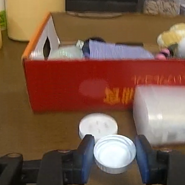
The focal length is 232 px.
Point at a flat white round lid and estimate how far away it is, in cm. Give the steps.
Position in the image: (98, 125)
Opposite edges: (78, 127), (117, 127)
Span in pixels = 117 - 78 = 39 px
True span ≈ 4.0 cm
Depth = focal length * true span / span in pixels = 232 * 4.0 / 39 = 23.8 cm
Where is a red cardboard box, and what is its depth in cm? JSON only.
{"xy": [86, 87], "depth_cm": 25.2}
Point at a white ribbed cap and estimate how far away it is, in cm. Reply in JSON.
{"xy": [114, 156], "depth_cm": 13.4}
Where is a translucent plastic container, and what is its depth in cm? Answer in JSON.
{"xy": [176, 115], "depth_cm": 21.8}
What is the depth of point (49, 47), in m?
0.36
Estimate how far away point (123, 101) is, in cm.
26.9
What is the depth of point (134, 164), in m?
0.21
